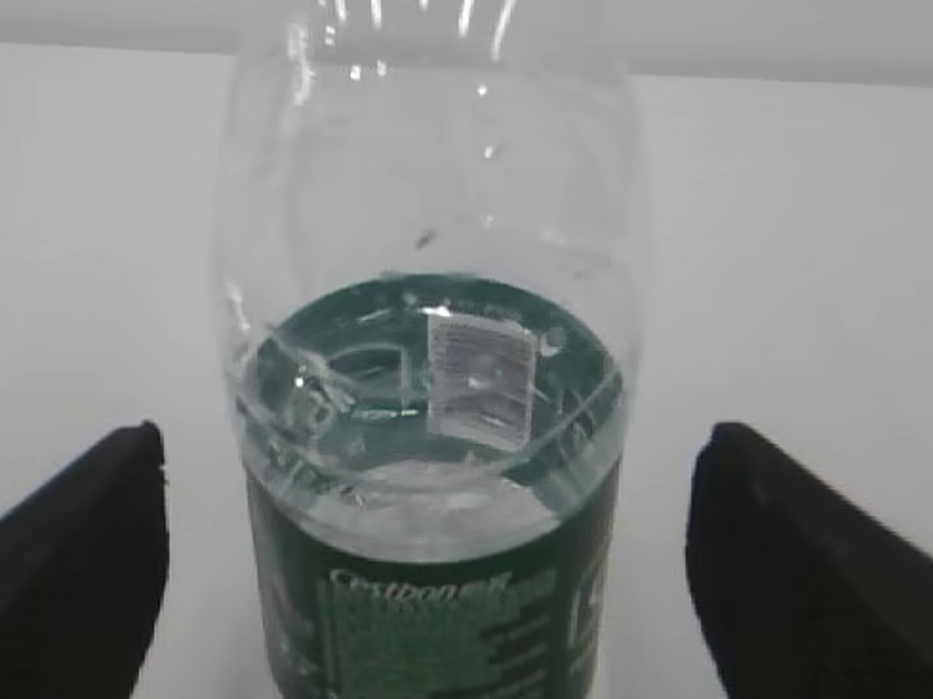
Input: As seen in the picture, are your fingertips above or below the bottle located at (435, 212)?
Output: below
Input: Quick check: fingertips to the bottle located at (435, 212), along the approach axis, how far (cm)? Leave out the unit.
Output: 20.4
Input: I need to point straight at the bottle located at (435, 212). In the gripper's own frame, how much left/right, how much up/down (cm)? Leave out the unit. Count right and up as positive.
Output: +0.8, -4.6
